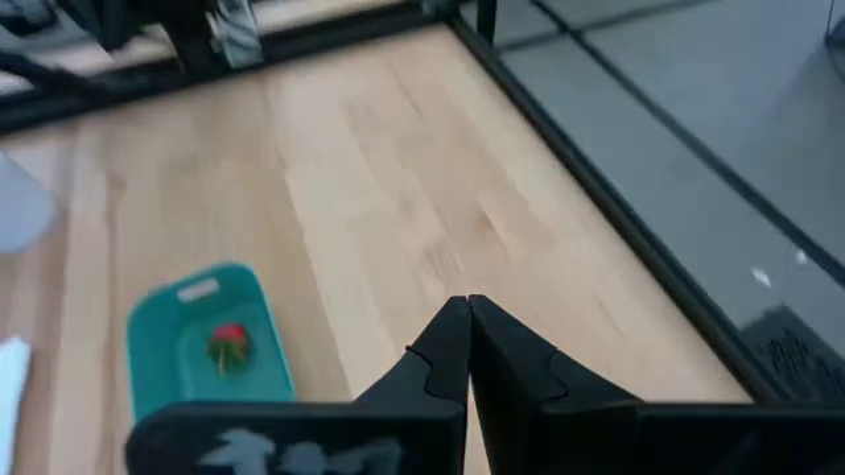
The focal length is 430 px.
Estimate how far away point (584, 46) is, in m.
2.240
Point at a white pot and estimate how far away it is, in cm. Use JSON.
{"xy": [28, 206], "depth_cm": 45.4}
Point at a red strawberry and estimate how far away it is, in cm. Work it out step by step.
Pixel: (230, 338)
Endpoints: (219, 326), (240, 367)
Size in pixels = √((240 − 219)² + (367 − 326)²) = 46 px
Actual size ≈ 4.0 cm
Distance = focal length × actual size / size in pixels = 430 × 4.0 / 46 = 37.4 cm
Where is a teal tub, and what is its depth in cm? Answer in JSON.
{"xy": [215, 297], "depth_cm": 38.9}
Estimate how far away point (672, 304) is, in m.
0.402
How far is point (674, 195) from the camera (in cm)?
166.2
